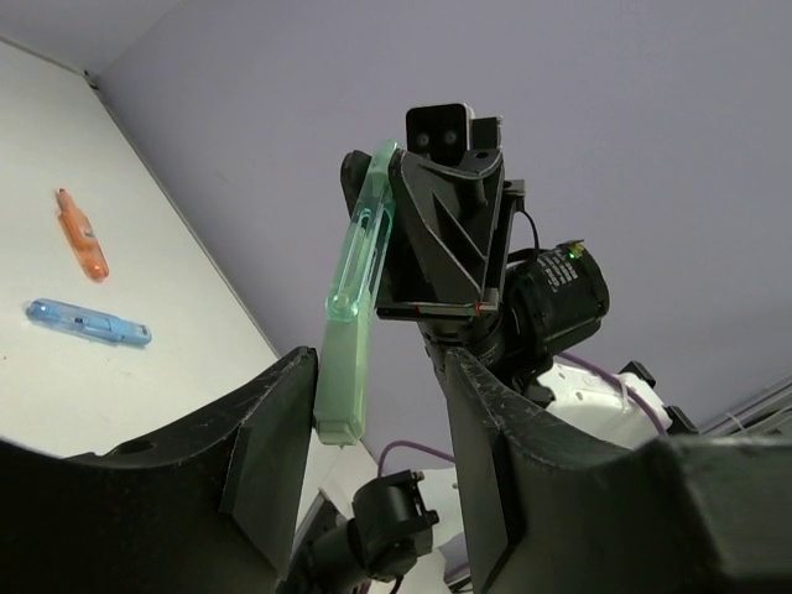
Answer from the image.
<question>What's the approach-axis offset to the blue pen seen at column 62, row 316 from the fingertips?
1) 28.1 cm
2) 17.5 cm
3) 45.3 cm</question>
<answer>2</answer>
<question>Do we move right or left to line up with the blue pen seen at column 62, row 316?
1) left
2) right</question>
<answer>1</answer>
